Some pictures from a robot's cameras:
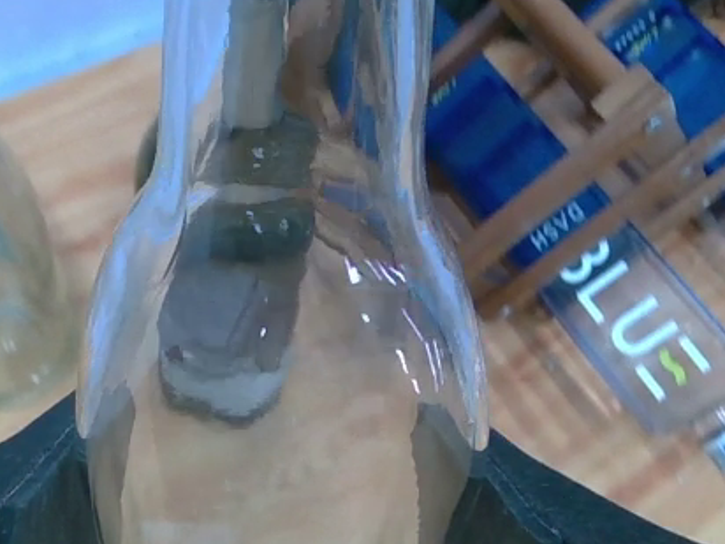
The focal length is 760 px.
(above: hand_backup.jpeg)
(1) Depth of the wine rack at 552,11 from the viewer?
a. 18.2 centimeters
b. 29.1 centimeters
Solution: b
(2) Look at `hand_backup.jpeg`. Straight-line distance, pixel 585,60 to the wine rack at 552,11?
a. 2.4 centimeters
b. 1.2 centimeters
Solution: a
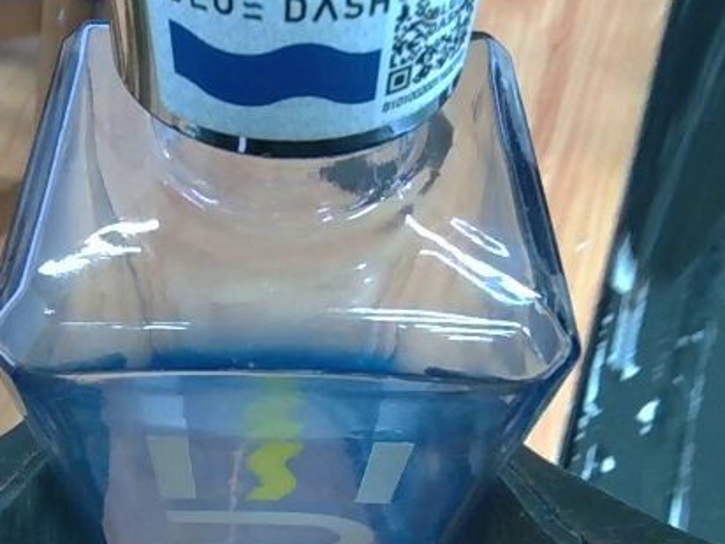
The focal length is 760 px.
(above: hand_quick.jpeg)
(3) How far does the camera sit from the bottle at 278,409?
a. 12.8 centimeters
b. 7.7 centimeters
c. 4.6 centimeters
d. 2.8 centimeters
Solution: b
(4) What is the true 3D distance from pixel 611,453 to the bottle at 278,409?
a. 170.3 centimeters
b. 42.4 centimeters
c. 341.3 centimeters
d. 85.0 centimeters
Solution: b
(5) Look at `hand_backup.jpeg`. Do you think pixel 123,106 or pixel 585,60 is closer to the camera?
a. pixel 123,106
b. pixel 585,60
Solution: b
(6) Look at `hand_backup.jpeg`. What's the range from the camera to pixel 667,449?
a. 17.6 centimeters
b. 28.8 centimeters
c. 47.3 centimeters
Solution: c
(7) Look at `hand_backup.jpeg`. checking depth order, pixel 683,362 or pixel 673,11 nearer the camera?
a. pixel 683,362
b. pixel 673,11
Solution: a
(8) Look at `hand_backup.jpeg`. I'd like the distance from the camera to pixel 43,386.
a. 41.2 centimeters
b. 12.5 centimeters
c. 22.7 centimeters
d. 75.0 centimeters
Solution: a
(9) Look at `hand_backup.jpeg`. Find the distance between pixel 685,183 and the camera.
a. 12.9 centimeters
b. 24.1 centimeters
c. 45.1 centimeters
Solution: c
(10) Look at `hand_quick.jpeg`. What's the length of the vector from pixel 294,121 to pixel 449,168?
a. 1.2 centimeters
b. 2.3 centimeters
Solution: b
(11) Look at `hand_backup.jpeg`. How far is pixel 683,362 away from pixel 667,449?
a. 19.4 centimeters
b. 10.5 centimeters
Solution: b
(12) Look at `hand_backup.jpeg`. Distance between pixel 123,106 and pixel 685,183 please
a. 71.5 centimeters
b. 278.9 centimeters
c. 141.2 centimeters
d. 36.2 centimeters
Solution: d
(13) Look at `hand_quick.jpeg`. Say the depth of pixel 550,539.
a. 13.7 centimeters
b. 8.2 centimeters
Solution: b
